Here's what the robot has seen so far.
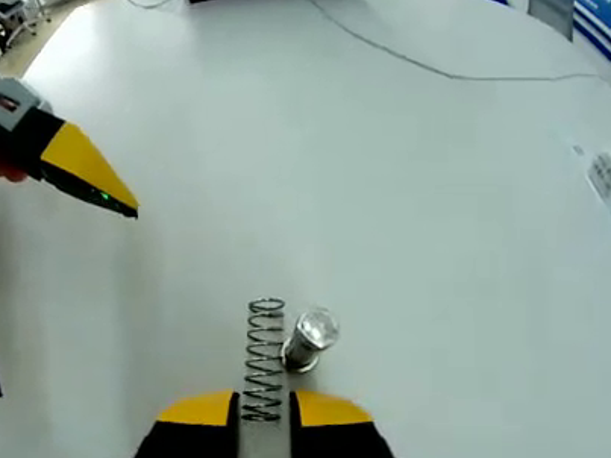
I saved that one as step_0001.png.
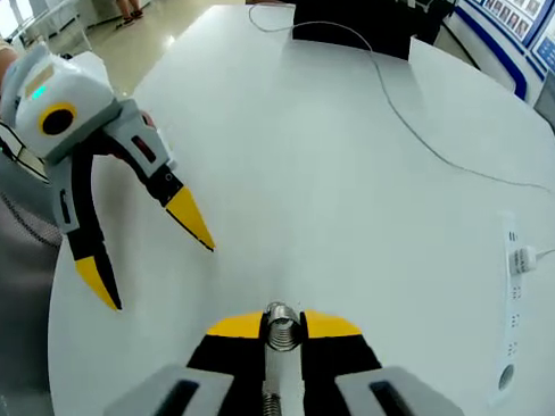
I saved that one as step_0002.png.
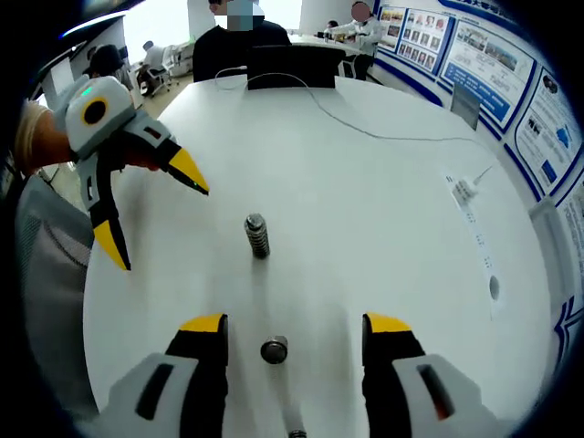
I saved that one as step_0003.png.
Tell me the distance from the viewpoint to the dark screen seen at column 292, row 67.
0.344 meters

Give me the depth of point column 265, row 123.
0.286 meters

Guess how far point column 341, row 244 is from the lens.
0.187 meters

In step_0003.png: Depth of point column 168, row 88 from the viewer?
2.208 meters

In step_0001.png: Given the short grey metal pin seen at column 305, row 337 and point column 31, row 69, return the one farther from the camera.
point column 31, row 69

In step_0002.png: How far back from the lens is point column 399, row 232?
0.218 meters

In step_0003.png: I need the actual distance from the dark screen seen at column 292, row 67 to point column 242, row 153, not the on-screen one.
0.305 meters

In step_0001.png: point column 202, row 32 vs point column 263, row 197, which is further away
point column 202, row 32

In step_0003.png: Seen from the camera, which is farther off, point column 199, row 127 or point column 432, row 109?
point column 432, row 109

